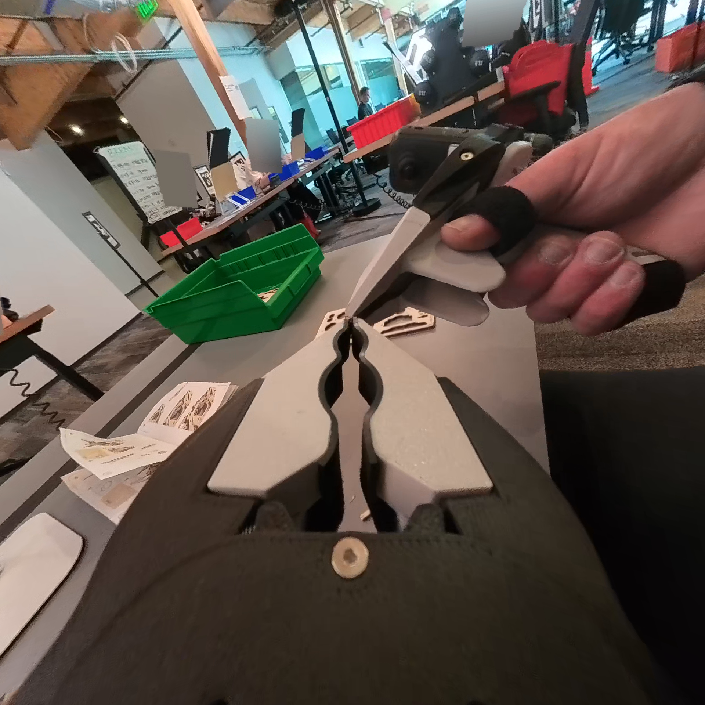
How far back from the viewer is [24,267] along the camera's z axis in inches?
132.04

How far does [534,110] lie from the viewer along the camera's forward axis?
1464 mm

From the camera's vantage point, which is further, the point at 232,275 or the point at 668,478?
the point at 232,275

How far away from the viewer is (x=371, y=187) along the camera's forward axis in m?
4.39

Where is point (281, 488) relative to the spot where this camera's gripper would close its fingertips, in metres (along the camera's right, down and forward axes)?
(-0.016, 0.045, -0.088)

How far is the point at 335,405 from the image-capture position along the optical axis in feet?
0.99

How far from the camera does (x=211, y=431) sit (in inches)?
3.02

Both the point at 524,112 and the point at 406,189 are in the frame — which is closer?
the point at 406,189

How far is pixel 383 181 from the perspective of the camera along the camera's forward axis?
4.24m

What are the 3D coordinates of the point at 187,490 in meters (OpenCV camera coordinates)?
(-0.035, 0.029, 0.063)

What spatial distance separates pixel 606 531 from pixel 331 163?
4.43 metres

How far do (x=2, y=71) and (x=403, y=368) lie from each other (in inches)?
295.88

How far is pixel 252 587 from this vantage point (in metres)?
0.05

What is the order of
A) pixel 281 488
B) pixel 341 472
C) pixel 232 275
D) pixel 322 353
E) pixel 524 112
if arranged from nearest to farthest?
pixel 281 488 → pixel 322 353 → pixel 341 472 → pixel 232 275 → pixel 524 112

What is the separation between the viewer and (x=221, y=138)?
227.4 cm

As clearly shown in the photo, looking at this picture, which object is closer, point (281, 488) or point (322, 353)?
point (281, 488)

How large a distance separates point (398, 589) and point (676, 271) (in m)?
0.19

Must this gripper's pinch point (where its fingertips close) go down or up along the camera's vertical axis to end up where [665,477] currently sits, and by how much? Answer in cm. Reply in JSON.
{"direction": "down", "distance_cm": 8.2}

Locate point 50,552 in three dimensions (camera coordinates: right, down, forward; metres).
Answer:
(-0.310, 0.205, 0.304)

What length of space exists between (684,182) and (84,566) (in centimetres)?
50.4

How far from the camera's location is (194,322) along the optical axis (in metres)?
0.55

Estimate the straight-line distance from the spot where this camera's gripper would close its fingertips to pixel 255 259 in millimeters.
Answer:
575

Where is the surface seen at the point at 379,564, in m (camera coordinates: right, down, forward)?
(0.004, 0.035, 0.048)

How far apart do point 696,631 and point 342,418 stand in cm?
22.7

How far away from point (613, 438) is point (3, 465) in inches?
121.86

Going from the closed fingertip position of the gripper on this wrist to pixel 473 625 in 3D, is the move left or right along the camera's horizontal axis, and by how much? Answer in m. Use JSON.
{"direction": "right", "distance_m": 0.017}

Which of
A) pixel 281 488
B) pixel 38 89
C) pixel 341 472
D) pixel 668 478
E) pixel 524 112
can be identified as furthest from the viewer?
pixel 38 89
